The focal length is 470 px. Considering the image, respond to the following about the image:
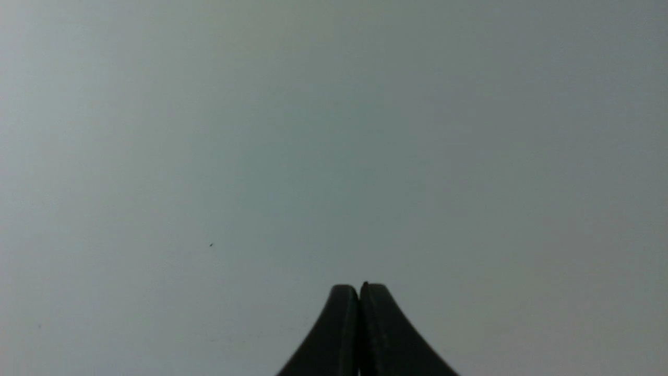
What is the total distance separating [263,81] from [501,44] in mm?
177

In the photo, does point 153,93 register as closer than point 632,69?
No

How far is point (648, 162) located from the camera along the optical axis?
33.8cm

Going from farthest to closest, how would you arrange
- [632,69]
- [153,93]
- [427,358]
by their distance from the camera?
[153,93], [632,69], [427,358]

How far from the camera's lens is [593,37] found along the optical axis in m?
0.34

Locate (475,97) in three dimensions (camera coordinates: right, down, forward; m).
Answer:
(0.096, -0.072, 0.346)

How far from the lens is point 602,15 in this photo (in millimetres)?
336

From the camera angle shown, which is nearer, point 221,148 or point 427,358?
point 427,358

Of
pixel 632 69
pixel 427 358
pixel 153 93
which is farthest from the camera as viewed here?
pixel 153 93

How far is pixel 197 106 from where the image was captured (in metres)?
0.37

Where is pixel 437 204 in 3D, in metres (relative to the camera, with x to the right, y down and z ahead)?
(0.069, 0.006, 0.350)

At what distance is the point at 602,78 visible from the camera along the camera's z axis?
0.34 meters

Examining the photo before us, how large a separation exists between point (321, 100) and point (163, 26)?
13.5cm

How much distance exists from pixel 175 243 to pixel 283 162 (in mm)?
106

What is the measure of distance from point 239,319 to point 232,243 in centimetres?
5.9

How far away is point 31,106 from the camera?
377 millimetres

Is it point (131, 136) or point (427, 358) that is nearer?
point (427, 358)

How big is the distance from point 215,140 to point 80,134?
0.11 meters

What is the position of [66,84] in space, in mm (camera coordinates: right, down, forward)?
(-218, -88, 374)

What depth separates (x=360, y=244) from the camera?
356 millimetres

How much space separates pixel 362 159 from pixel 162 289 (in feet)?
0.61

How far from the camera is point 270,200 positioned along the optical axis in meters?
0.36

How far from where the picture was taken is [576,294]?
1.128ft
